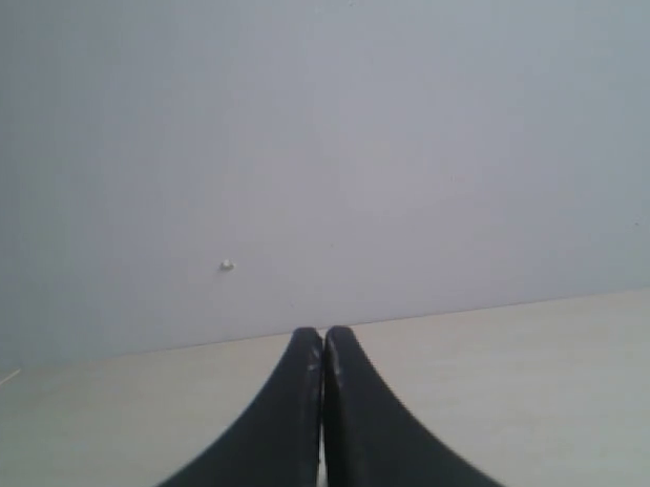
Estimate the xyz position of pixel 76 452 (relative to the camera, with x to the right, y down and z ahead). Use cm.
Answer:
(-29.7, 25.0, 63.3)

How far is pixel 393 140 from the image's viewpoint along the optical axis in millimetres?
637

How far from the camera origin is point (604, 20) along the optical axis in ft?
1.721

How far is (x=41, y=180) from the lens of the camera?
839 mm

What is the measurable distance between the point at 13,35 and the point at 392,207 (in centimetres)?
61.1

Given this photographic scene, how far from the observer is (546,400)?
47.8 centimetres

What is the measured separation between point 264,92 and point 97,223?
1.213ft

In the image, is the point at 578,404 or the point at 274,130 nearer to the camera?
the point at 578,404

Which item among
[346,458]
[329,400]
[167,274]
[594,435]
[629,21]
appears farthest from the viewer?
[167,274]

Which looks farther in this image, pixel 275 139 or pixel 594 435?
pixel 275 139

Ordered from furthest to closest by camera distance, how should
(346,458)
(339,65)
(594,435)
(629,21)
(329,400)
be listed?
(339,65) > (629,21) > (594,435) > (329,400) > (346,458)

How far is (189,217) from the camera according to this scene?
30.55 inches

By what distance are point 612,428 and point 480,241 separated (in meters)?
0.272

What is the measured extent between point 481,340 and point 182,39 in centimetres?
53.4

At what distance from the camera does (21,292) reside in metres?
0.947

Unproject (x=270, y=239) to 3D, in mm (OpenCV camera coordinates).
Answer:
(-79, -5, 746)

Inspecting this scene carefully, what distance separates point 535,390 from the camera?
19.49 inches

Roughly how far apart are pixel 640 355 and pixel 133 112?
68.6cm

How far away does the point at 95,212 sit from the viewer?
828 millimetres

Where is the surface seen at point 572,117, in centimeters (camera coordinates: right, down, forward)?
(27.0, -13.8, 56.7)

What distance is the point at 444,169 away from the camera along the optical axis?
0.630m

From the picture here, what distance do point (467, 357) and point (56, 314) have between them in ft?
2.406

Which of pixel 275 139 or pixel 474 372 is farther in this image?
pixel 275 139
